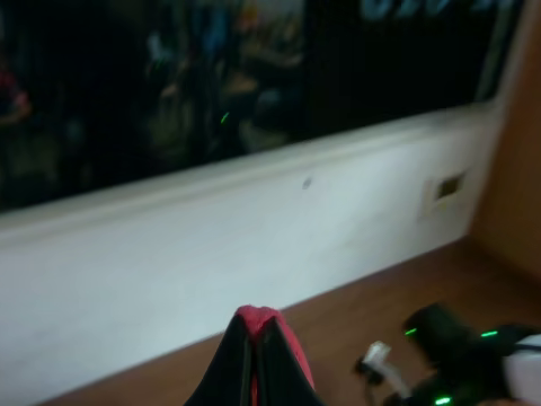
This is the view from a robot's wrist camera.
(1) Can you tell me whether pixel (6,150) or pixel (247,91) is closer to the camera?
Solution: pixel (6,150)
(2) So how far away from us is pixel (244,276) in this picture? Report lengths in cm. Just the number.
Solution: 77.0
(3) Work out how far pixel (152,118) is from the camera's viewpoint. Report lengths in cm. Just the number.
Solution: 58.5
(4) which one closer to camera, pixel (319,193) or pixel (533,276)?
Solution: pixel (319,193)
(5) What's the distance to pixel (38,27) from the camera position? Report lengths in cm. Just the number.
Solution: 46.6
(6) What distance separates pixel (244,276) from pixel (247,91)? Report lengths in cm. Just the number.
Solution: 37.4
